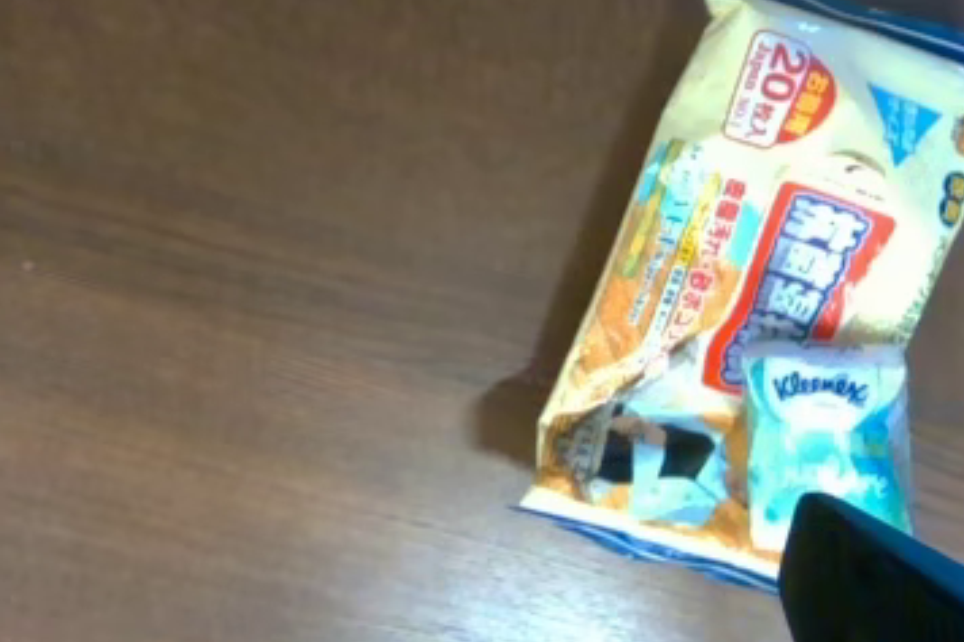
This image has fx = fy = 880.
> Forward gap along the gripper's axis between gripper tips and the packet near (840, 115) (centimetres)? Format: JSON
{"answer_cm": 23.4}
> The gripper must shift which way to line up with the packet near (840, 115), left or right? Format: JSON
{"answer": "right"}
